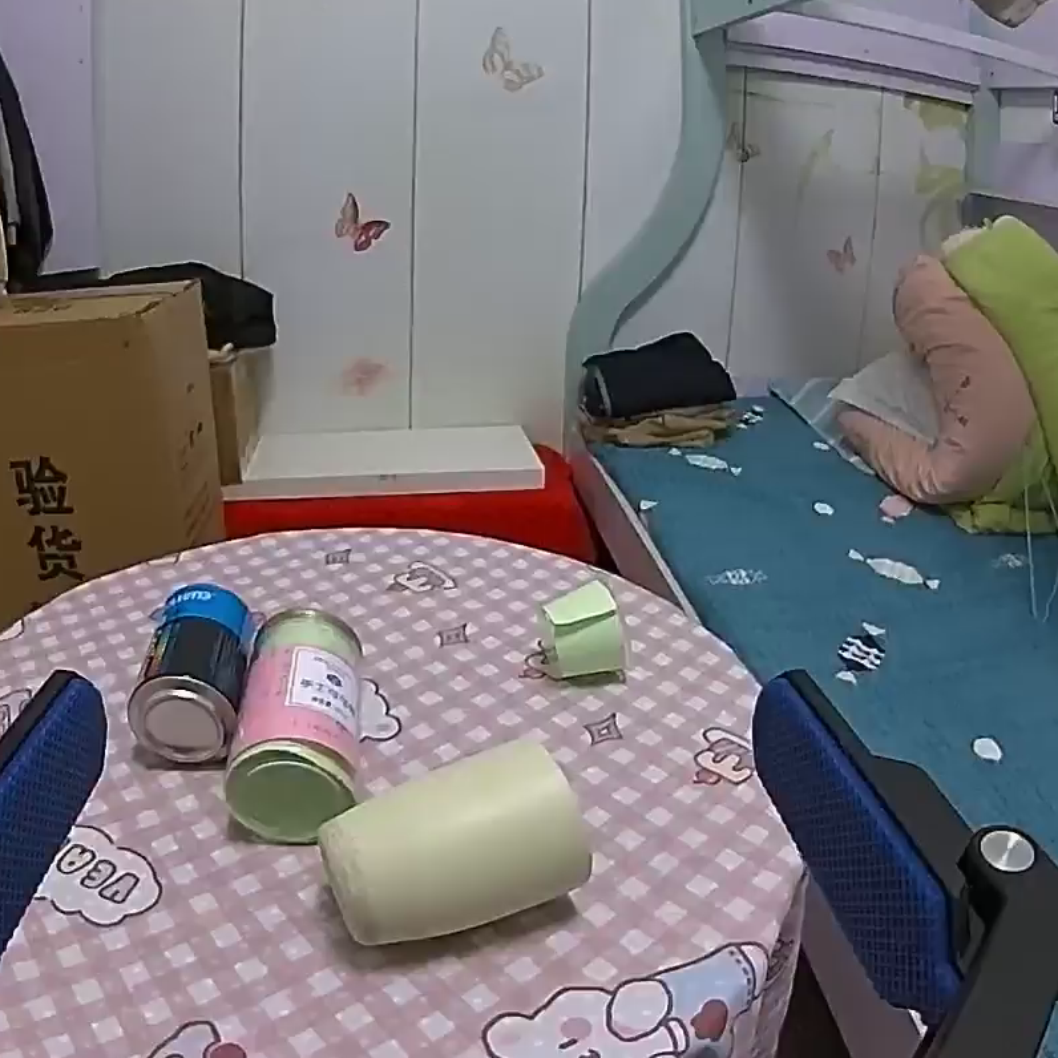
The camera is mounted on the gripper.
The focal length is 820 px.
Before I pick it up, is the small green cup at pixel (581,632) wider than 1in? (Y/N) Y
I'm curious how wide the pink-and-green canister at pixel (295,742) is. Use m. 0.063m
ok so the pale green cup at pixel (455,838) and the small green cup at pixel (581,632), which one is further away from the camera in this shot the small green cup
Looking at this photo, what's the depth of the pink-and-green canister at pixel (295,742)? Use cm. 37.3cm
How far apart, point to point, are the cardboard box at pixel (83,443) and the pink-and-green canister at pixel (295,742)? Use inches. 38.3in
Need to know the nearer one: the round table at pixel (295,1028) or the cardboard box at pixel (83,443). the round table
